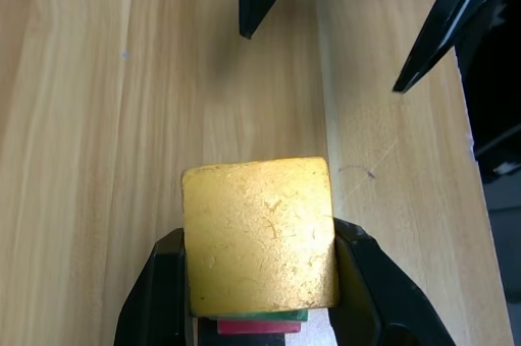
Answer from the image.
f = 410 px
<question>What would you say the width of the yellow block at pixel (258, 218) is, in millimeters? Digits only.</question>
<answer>42</answer>
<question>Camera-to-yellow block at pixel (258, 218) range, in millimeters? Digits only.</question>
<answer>115</answer>
